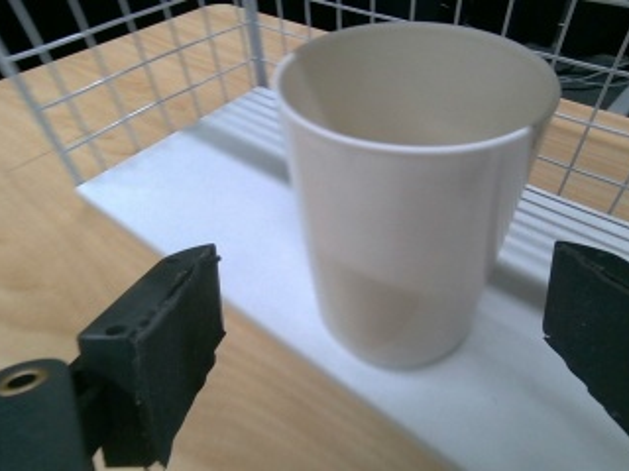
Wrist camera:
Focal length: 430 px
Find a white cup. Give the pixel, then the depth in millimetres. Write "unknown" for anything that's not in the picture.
413,185, 90 mm
